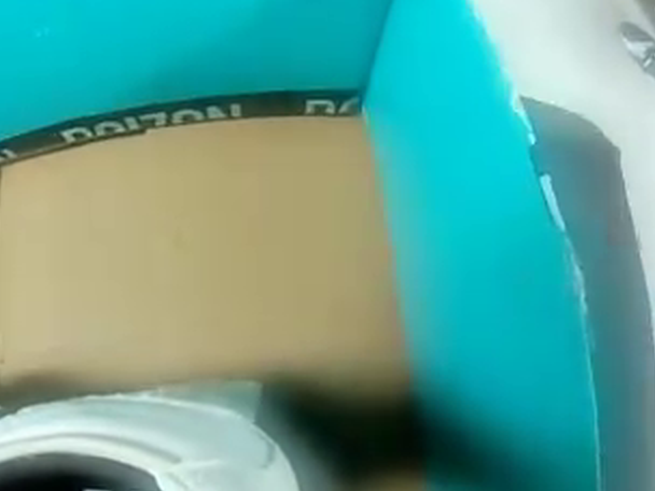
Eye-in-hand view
the shoebox at (488, 268) depth from viewpoint: 6.2 inches
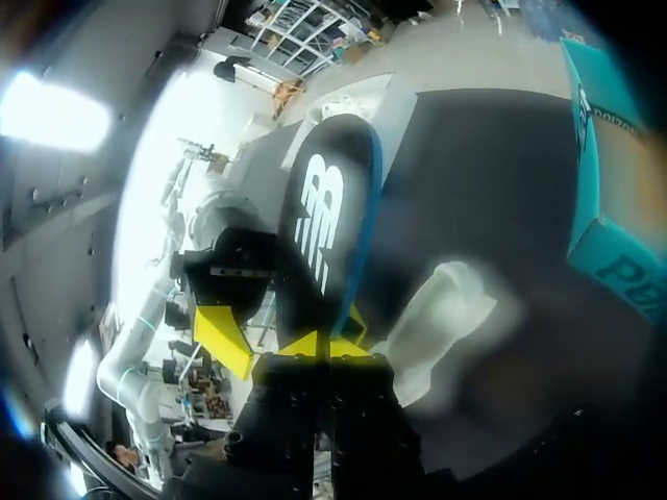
the spot at pixel (388, 291) depth from viewpoint: 15.4 inches
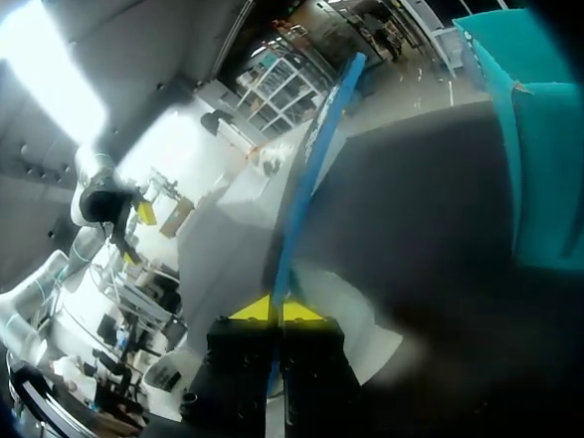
the spot at pixel (153, 117) depth from viewpoint: 139.6 inches
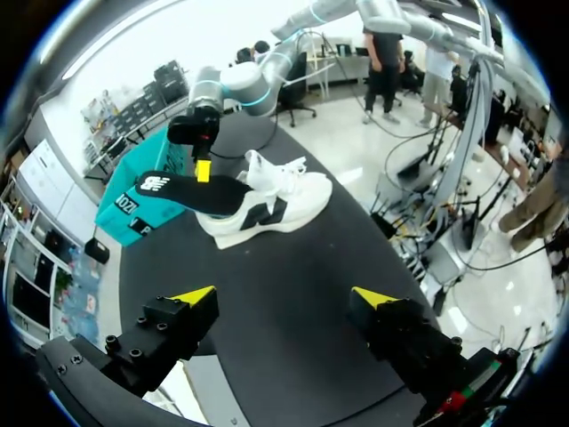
the shoe at (268, 200) depth from viewpoint: 13.7 inches
